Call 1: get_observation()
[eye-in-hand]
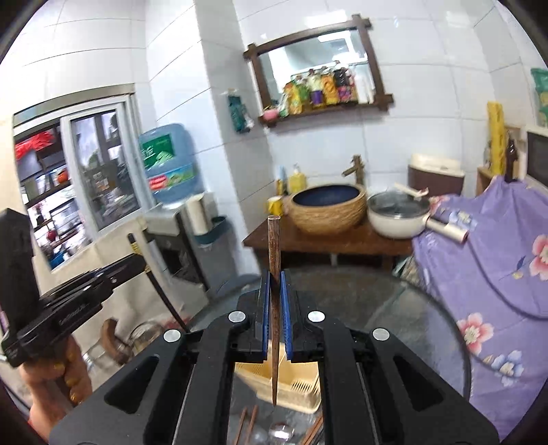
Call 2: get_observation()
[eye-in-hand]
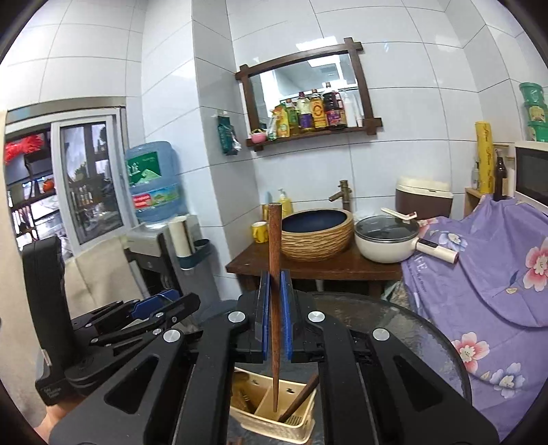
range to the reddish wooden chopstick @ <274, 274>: 120 mm.
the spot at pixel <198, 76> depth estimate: 825 mm.
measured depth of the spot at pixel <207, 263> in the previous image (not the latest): 1068 mm.
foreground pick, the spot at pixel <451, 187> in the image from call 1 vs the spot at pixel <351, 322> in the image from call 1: The spot at pixel <351, 322> in the image from call 1.
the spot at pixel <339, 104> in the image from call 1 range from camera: 903 mm.
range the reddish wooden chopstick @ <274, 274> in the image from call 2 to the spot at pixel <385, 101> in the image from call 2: 1159 mm.
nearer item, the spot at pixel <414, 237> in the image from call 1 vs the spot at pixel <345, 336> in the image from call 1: The spot at pixel <345, 336> in the image from call 1.
